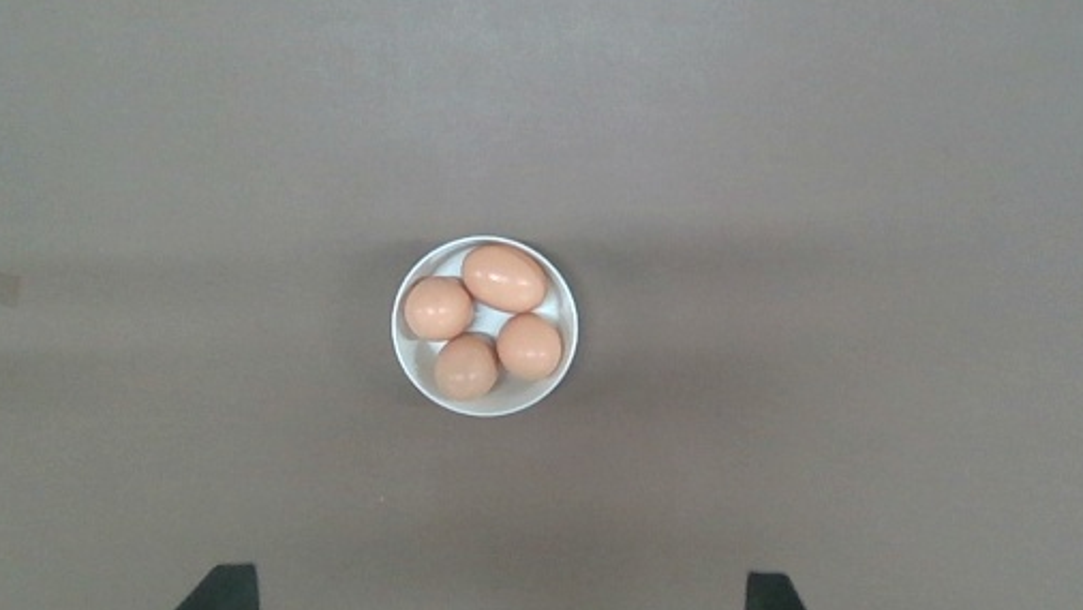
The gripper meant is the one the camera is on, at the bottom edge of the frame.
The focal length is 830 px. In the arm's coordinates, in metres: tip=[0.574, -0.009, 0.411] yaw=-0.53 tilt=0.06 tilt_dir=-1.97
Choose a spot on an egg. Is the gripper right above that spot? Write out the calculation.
Egg: pixel (504, 275)
Going straight down, the gripper lands at: (536, 278)
Error right in the image ≈ -0.020 m
Error up in the image ≈ 0.003 m
Image right, in the arm's axes = (cos(yaw), sin(yaw)) = (cos(-0.53), sin(-0.53)) = (0.863, -0.506)
Image up, in the arm's axes = (-sin(yaw), cos(yaw)) = (0.506, 0.863)
Move = error right · image right + error up · image up = -0.020 · (0.863, -0.506) + 0.003 · (0.506, 0.863) = (-0.016, 0.013) m
New position = tip + move = (0.574, -0.009) + (-0.016, 0.013) = (0.558, 0.004) m
Distance to move = √((-0.016)² + 0.013²) = 0.021 m
Lined up (within 0.02 m)? 0.021 ≥ 0.02, so no
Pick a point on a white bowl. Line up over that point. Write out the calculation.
White bowl: pixel (512, 392)
Going straight down, the gripper lands at: (536, 278)
Error right in the image ≈ -0.018 m
Error up in the image ≈ -0.079 m
Image right, in the arm's axes = (cos(yaw), sin(yaw)) = (cos(-0.53), sin(-0.53)) = (0.863, -0.506)
Image up, in the arm's axes = (-sin(yaw), cos(yaw)) = (0.506, 0.863)
Move = error right · image right + error up · image up = -0.018 · (0.863, -0.506) + (-0.079) · (0.506, 0.863) = (-0.056, -0.059) m
New position = tip + move = (0.574, -0.009) + (-0.056, -0.059) = (0.518, -0.068) m
Distance to move = √((-0.056)² + (-0.059)²) = 0.081 m
Lined up before moving (within 0.02 m)? 0.081 ≥ 0.02, so no
